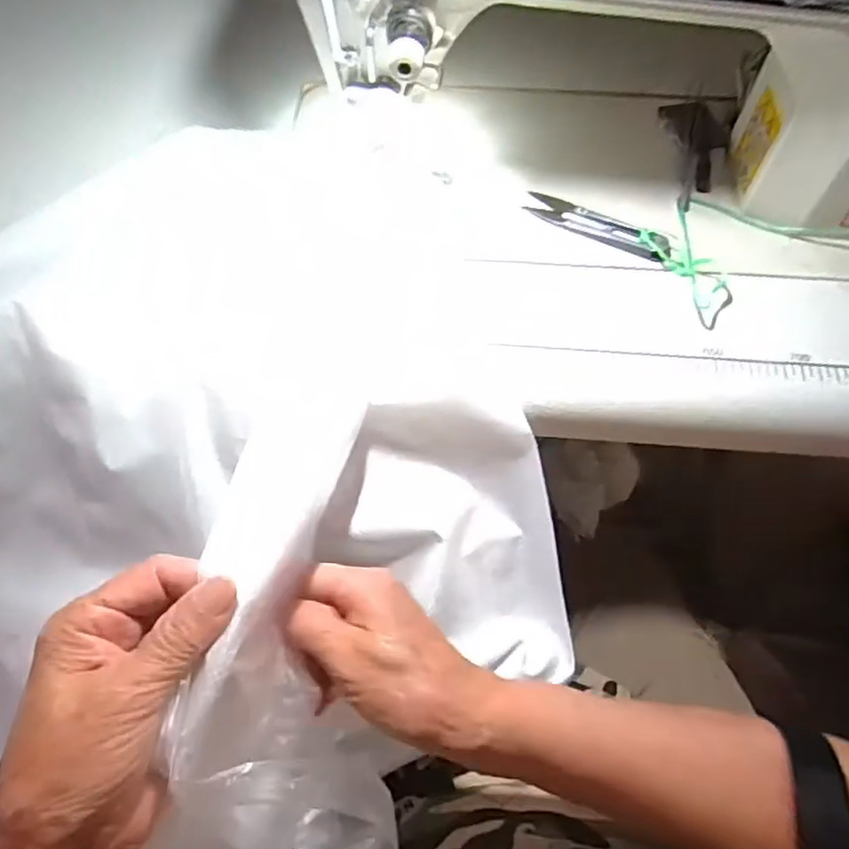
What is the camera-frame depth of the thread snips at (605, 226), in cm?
41.8
